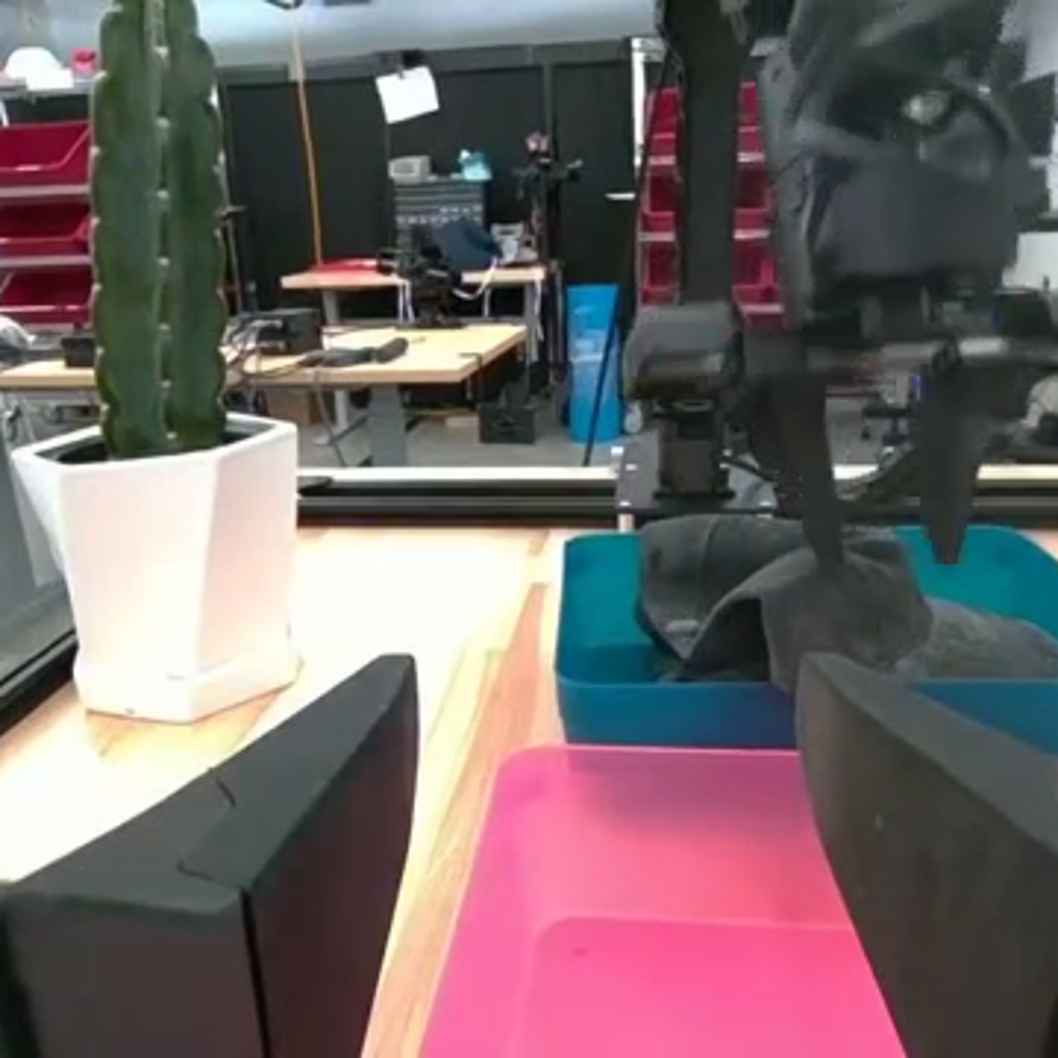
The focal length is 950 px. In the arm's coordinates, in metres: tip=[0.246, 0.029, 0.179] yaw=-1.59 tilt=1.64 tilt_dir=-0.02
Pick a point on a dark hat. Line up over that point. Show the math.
Dark hat: pixel (815, 615)
Going straight down, the gripper lands: below the image
Offset right in the image ≈ 0.099 m
Offset up in the image ≈ 0.247 m
Image right, in the arm's axes = (cos(yaw), sin(yaw)) = (cos(-1.59), sin(-1.59)) = (-0.019, -1.000)
Image up, in the arm's axes = (-sin(yaw), cos(yaw)) = (1.000, -0.019)
Move = offset right × image right + offset up × image up = 0.099 × (-0.019, -1.000) + 0.247 × (1.000, -0.019) = (0.245, -0.104) m
Goal = tip + move = (0.246, 0.029) + (0.245, -0.104) = (0.491, -0.075) m
Distance to move = √(0.245² + (-0.104)²) = 0.266 m
Already lined up (within 0.02 m)? 0.266 ≥ 0.02, so no
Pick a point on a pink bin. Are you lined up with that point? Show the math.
Pink bin: pixel (759, 880)
Going straight down, the gripper lands: below the image
Offset right in the image ≈ 0.070 m
Offset up in the image ≈ 0.201 m
Image right, in the arm's axes = (cos(yaw), sin(yaw)) = (cos(-1.59), sin(-1.59)) = (-0.019, -1.000)
Image up, in the arm's axes = (-sin(yaw), cos(yaw)) = (1.000, -0.019)
Move = offset right × image right + offset up × image up = 0.070 × (-0.019, -1.000) + 0.201 × (1.000, -0.019) = (0.200, -0.074) m
Goal = tip + move = (0.246, 0.029) + (0.200, -0.074) = (0.446, -0.045) m
Distance to move = √(0.200² + (-0.074)²) = 0.213 m
Lined up (within 0.02 m)? 0.213 ≥ 0.02, so no
